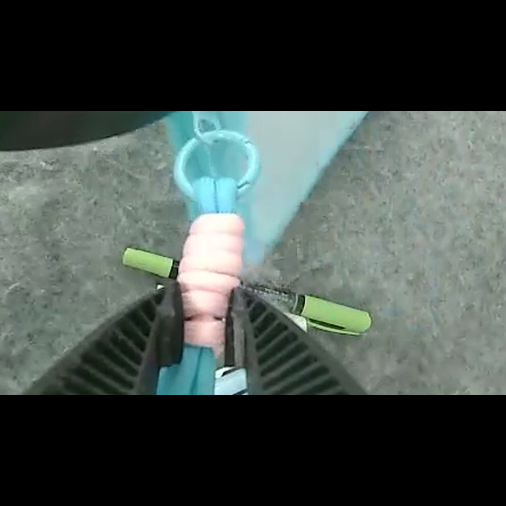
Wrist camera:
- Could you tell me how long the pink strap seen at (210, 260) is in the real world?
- Roughly 3.5 centimetres.
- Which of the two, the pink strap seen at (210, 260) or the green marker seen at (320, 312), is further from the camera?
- The green marker.
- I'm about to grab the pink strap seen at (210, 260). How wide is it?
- Roughly 1.6 centimetres.
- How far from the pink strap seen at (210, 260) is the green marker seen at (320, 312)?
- Roughly 16.5 centimetres.
